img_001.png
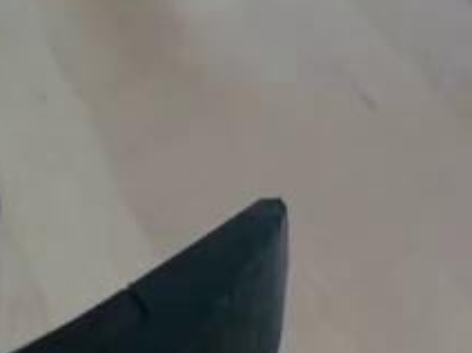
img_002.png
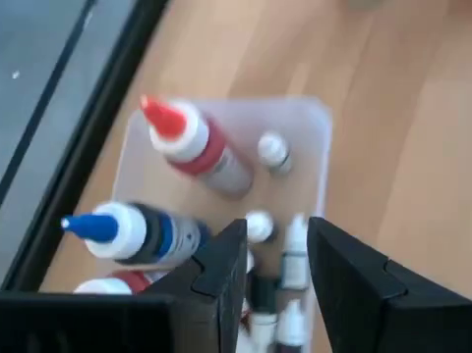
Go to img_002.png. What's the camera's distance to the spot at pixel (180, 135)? 157 millimeters
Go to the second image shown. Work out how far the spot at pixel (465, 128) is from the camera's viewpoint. 205 millimeters
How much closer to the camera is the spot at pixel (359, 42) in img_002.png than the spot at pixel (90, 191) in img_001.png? 96 millimeters
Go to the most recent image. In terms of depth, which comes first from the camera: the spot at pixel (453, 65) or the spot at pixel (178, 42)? The spot at pixel (453, 65)
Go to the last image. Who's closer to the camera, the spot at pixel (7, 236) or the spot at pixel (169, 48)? The spot at pixel (169, 48)
